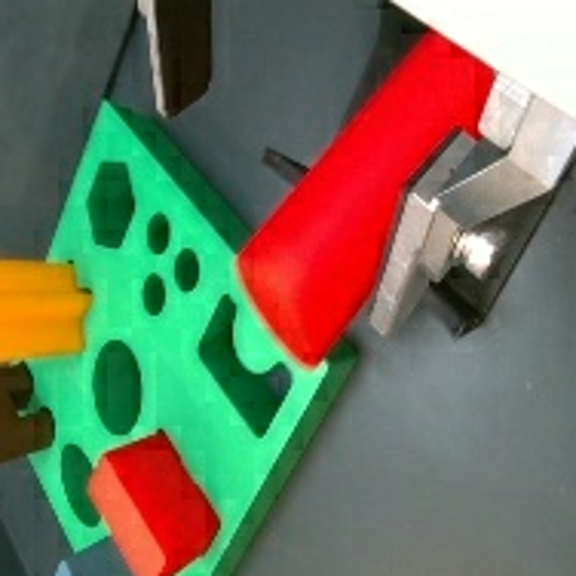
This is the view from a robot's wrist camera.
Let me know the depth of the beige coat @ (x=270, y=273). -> I don't see a beige coat.
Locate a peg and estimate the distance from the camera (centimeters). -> (x=353, y=194), 19.9 centimetres
